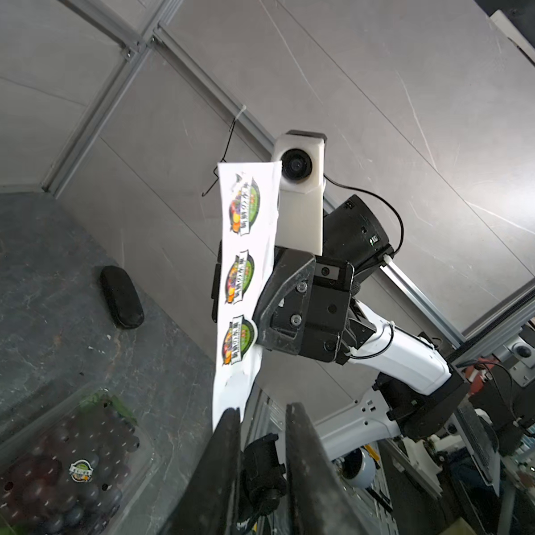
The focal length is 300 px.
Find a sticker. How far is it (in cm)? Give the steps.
Location: (239, 279)
Endpoints: (230, 303), (248, 253)
Size in the image = √((248 - 230)² + (303 - 253)²) = 53 px
True size ≈ 2.2 cm
Depth = focal length · true size / size in the image = 300 · 2.2 / 53 = 12.5 cm
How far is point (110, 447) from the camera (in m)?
0.386
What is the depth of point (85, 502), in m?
0.332
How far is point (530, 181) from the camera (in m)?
0.637
